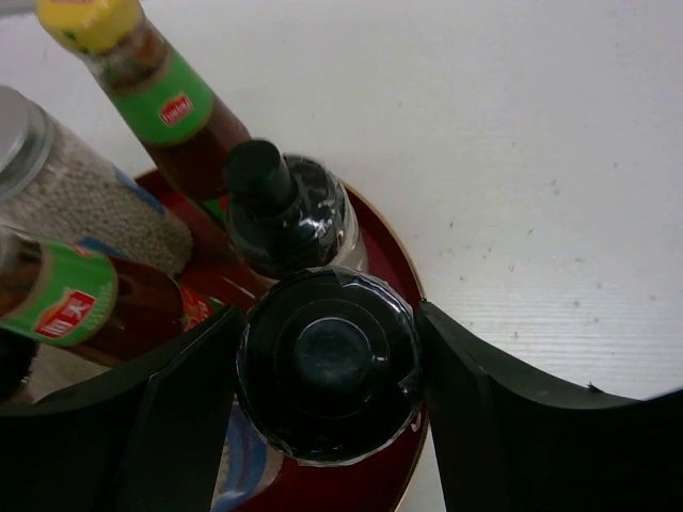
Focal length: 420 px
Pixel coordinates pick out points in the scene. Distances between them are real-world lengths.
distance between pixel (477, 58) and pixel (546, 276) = 19.1 cm
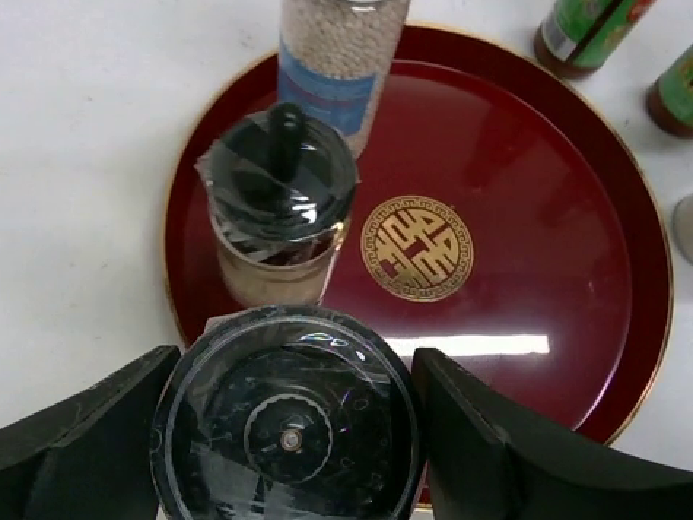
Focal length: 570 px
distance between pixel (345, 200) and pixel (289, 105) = 4.9 cm
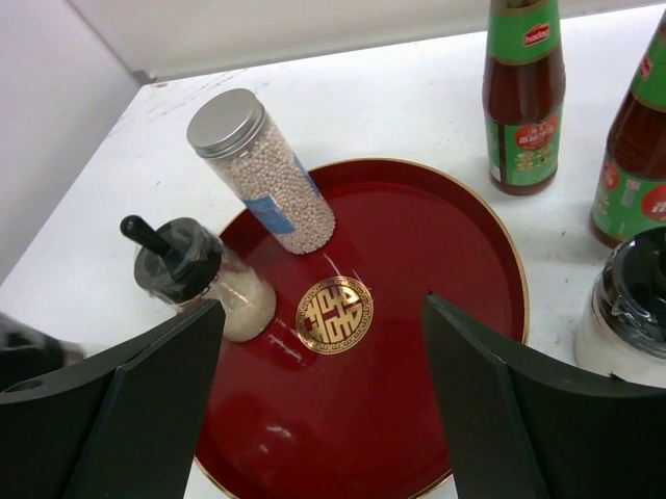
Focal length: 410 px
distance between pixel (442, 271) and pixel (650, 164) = 15.2 cm
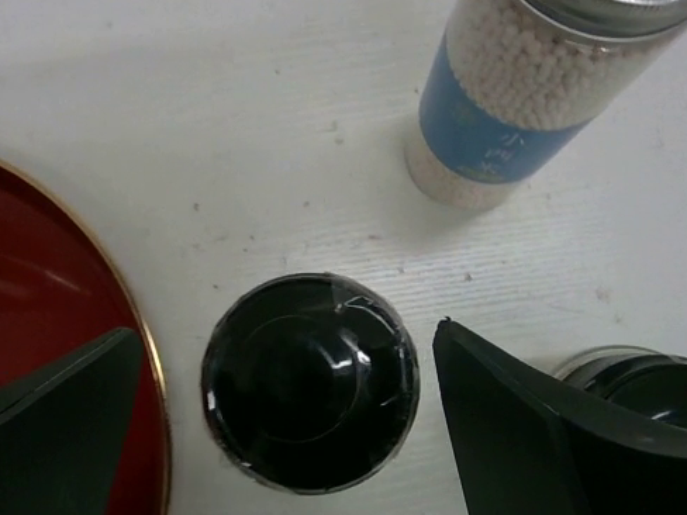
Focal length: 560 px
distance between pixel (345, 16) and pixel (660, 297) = 20.4 cm
